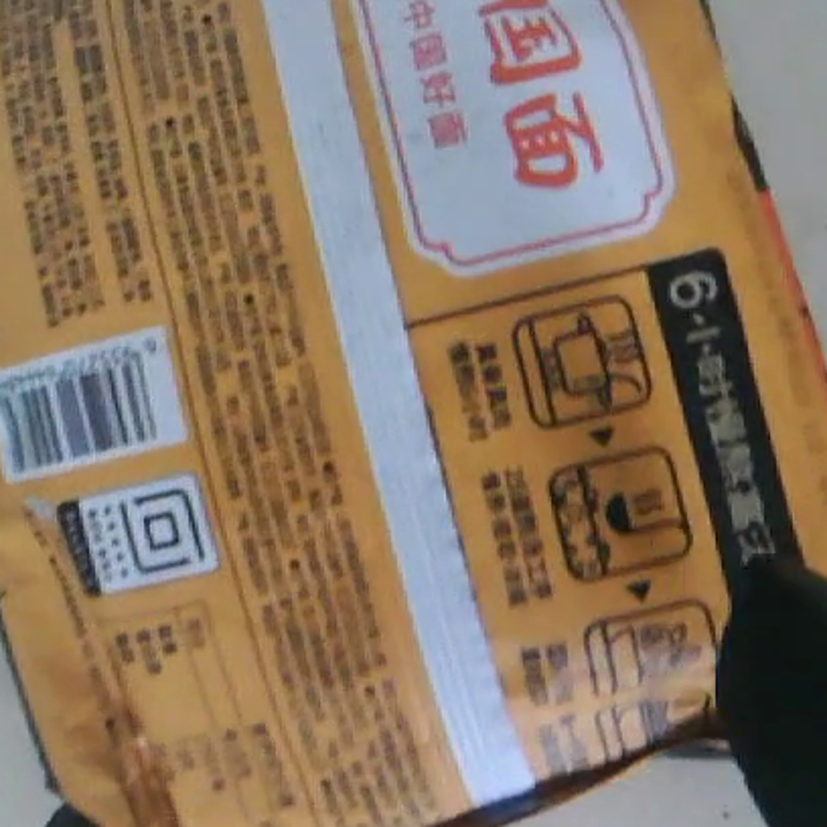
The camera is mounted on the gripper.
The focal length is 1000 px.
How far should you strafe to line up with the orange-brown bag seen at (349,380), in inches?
0.2 inches right
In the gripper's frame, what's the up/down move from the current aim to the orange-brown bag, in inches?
0.9 inches up
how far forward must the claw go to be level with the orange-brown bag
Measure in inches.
0.9 inches
